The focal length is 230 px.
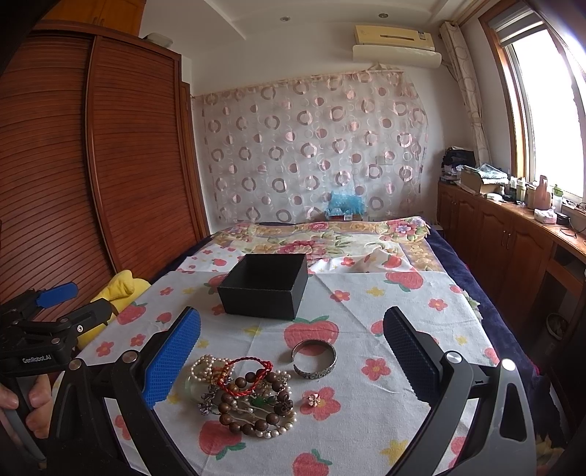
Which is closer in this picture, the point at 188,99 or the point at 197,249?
the point at 197,249

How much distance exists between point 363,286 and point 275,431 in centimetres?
29.7

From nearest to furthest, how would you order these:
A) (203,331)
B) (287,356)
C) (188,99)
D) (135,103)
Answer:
1. (287,356)
2. (203,331)
3. (135,103)
4. (188,99)

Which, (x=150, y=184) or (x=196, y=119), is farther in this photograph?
(x=196, y=119)

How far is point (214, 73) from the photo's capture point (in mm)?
1801

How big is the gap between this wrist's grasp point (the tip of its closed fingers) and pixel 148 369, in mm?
87

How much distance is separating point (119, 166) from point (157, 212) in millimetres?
358

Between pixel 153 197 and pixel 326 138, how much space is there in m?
1.591

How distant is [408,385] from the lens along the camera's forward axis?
0.200 m

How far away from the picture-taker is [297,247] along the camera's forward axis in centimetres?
130.5

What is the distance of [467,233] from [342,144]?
1.363 m

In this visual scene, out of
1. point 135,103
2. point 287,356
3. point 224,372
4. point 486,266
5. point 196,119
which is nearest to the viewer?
point 224,372

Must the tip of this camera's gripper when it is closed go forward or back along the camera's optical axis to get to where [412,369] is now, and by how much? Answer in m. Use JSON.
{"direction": "back", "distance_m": 0.058}

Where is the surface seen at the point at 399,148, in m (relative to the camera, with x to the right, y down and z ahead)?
(1.003, -0.920, 1.800)

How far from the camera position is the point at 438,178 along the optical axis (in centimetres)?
183.4

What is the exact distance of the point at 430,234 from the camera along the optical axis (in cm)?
118.9

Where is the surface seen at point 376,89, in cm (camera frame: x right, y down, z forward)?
(78.5, -146.6, 162.6)

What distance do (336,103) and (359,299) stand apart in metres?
2.023

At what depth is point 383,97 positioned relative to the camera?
64.69 inches

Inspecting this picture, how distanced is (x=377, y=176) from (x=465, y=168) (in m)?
0.868

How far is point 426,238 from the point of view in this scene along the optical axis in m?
1.158

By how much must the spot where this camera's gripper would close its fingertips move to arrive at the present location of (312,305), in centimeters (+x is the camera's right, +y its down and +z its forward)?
(3.3, 6.2, 24.3)

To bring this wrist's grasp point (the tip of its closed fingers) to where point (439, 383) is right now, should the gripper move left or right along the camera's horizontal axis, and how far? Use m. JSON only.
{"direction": "right", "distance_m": 0.049}

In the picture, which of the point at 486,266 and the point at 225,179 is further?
the point at 225,179

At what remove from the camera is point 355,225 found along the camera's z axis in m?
1.449

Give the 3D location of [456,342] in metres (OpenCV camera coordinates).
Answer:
(0.230, 0.135, 0.232)

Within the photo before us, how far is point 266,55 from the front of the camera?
1.673m
